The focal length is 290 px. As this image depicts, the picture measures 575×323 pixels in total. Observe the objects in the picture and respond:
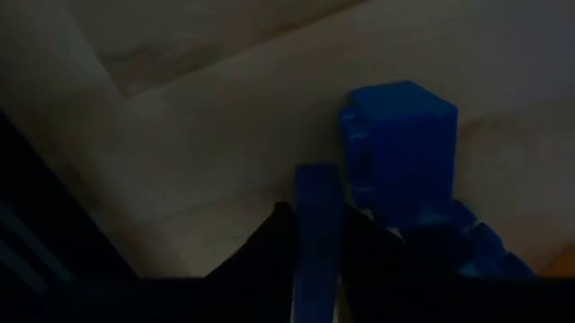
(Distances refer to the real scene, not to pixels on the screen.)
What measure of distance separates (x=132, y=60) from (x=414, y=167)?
9.2 centimetres

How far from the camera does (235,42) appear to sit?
0.09 meters

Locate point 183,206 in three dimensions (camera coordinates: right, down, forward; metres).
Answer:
(-0.044, 0.018, 0.119)

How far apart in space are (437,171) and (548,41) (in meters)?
0.05

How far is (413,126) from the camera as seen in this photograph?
0.246ft

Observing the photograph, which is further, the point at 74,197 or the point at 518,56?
the point at 74,197

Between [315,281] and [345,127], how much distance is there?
5.0 cm

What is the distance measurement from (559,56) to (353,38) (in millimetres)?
62

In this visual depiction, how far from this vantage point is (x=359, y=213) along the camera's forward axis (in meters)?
0.09

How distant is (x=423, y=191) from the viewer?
82 mm

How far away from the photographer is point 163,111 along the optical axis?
0.10 metres

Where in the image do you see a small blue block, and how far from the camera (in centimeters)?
(400, 148), 7.7 centimeters

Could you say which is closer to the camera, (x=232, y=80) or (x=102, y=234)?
(x=232, y=80)

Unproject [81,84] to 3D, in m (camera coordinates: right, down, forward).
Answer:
(-0.071, -0.027, 0.098)

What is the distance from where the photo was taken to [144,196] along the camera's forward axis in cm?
11.8

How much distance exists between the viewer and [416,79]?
9.2cm

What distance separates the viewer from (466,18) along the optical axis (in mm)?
83

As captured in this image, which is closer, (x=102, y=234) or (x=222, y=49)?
(x=222, y=49)
